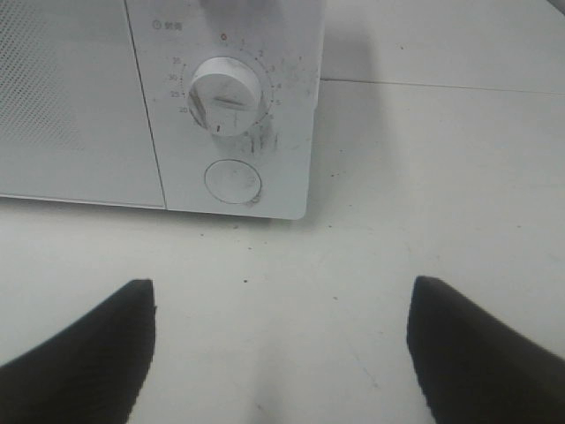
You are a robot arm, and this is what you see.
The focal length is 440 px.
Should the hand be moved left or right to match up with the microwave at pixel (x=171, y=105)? left
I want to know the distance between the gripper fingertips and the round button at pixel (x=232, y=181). around 16.2 cm
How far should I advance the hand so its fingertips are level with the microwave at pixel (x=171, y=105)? around 14.5 cm
